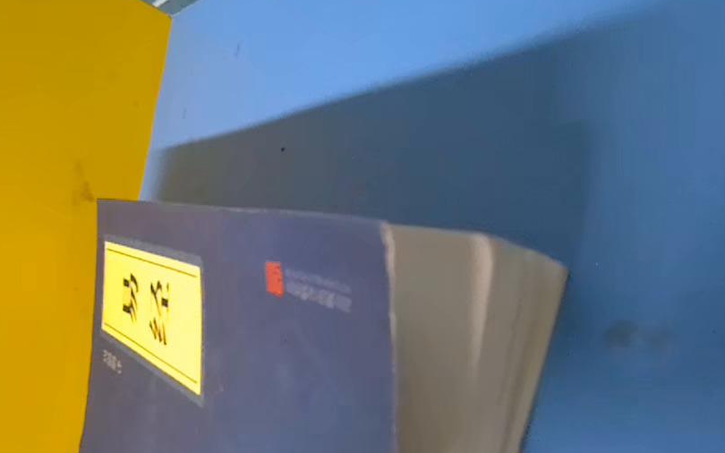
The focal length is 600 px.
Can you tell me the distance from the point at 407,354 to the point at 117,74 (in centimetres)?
20.8

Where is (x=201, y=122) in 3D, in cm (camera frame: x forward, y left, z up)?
(23.0, 5.9, 3.3)

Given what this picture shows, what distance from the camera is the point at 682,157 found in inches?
3.84

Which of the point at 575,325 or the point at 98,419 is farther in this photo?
the point at 98,419

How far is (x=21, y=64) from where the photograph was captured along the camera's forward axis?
9.13 inches

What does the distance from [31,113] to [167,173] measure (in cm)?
5.2

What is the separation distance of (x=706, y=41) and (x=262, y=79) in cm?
13.3

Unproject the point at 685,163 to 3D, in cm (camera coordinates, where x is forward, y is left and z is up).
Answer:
(9.7, -4.8, 0.8)

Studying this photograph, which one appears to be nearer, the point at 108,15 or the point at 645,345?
the point at 645,345

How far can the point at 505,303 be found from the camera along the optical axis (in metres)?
0.092

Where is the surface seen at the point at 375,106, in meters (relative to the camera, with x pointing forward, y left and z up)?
(0.158, -0.003, 0.026)

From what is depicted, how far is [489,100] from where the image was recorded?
0.427 ft

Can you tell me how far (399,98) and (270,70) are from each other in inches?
2.49

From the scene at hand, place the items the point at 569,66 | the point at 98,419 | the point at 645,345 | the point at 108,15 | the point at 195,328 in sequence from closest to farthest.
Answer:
the point at 645,345, the point at 569,66, the point at 195,328, the point at 98,419, the point at 108,15

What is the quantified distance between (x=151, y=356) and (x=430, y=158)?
0.328ft

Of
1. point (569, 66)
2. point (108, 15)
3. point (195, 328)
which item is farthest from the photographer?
point (108, 15)

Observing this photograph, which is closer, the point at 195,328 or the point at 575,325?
the point at 575,325

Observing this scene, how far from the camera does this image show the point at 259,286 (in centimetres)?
12.5

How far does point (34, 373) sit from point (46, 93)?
3.96 inches

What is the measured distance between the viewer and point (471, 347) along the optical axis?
88 millimetres

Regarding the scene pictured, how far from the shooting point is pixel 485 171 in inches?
4.95

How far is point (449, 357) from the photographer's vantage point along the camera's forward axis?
0.088 meters

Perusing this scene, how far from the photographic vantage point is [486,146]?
5.02 inches
